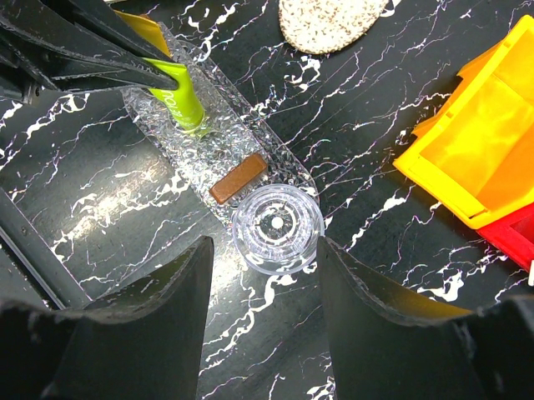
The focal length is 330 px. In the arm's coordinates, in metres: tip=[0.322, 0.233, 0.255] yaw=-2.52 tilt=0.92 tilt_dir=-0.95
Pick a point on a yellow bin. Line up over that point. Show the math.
Yellow bin: at (470, 157)
Going straight down, the gripper lands at: (267, 233)
Error right in the picture: about 0.244 m
Error up in the picture: about 0.085 m
Picture right, in the arm's axes = (cos(yaw), sin(yaw)) = (cos(-2.52), sin(-2.52)) = (-0.813, -0.582)
Picture up, in the arm's axes = (-sin(yaw), cos(yaw)) = (0.582, -0.813)
Move = error right * picture right + error up * picture up = 0.244 * (-0.813, -0.582) + 0.085 * (0.582, -0.813) = (-0.149, -0.211) m
Target = tip + move = (0.322, 0.233) + (-0.149, -0.211) = (0.173, 0.022) m
Length of the move = sqrt((-0.149)^2 + (-0.211)^2) = 0.258 m
Already lined up (within 0.02 m)? 0.258 >= 0.02, so no
